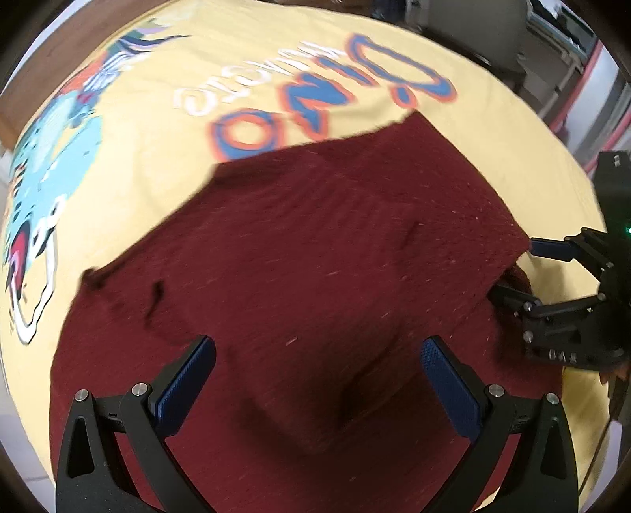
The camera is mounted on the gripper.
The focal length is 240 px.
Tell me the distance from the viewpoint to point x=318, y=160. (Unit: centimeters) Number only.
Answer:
18.0
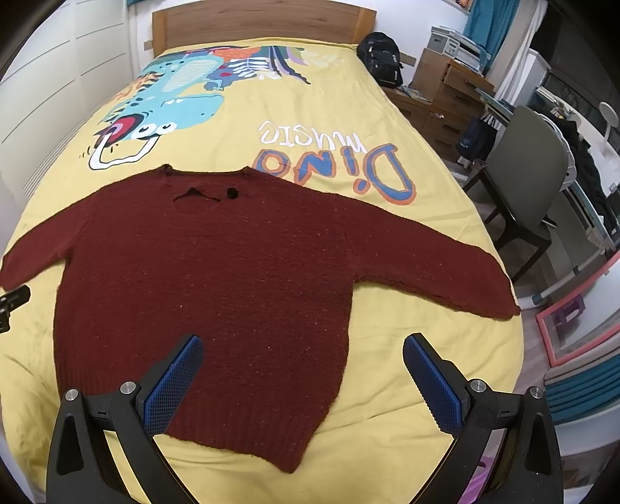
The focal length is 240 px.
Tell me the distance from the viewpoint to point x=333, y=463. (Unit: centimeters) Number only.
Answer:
21.7
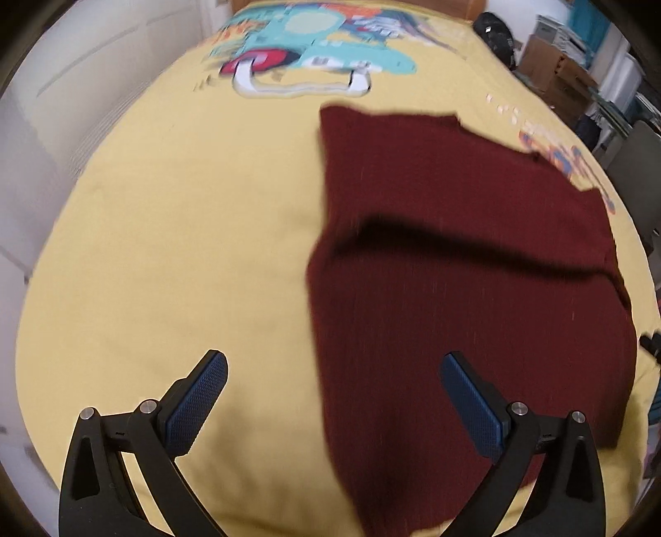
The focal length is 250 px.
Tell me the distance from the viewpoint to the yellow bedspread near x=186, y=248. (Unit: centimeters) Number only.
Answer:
22.2
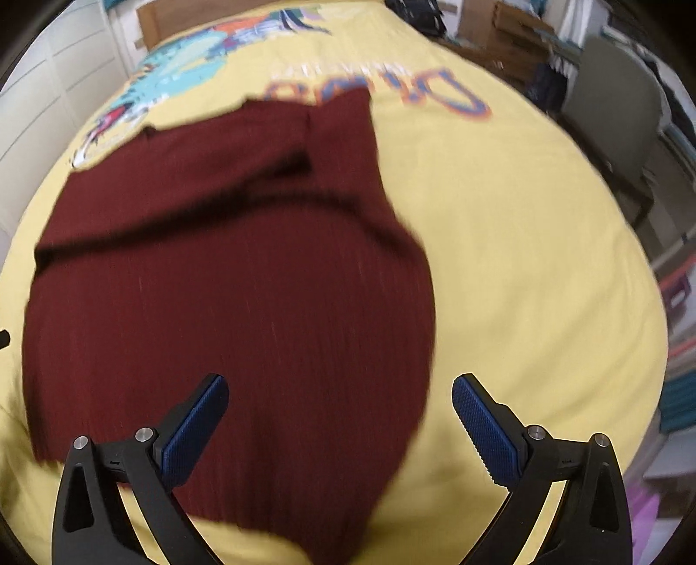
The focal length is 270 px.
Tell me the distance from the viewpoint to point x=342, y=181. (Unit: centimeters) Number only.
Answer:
20.9
